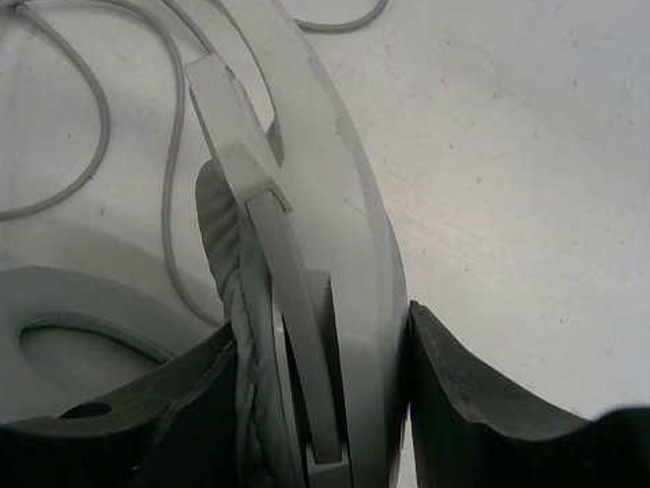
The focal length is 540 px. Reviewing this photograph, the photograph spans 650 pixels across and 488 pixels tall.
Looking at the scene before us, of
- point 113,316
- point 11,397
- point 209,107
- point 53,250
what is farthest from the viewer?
point 53,250

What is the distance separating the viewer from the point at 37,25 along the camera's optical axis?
28.2 centimetres

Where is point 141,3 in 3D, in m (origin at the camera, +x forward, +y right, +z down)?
(0.285, -0.095, -0.125)

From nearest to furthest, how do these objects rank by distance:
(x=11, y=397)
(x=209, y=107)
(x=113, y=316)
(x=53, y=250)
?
(x=209, y=107) → (x=11, y=397) → (x=113, y=316) → (x=53, y=250)

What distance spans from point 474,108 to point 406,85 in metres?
0.040

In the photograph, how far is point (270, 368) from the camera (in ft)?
0.346

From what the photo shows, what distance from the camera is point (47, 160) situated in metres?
0.281

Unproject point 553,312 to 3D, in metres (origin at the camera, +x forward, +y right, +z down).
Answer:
(0.294, 0.130, 0.039)

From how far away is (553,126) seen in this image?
11.64 inches

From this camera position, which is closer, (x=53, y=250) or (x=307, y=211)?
(x=307, y=211)

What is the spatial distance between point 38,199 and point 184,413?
0.808 ft

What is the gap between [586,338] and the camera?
11.60 inches

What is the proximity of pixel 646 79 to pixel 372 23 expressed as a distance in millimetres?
163

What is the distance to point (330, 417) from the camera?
0.107 metres

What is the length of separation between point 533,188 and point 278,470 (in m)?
0.239

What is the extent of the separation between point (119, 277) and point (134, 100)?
0.301 feet

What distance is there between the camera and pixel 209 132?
100 millimetres

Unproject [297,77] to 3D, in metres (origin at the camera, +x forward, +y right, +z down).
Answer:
(0.110, -0.005, -0.034)

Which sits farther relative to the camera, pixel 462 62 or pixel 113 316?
pixel 462 62

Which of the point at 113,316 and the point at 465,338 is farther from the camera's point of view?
the point at 465,338

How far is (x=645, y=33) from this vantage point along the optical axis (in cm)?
30.0

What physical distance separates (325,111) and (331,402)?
2.34 inches

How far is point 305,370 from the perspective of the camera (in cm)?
10.5
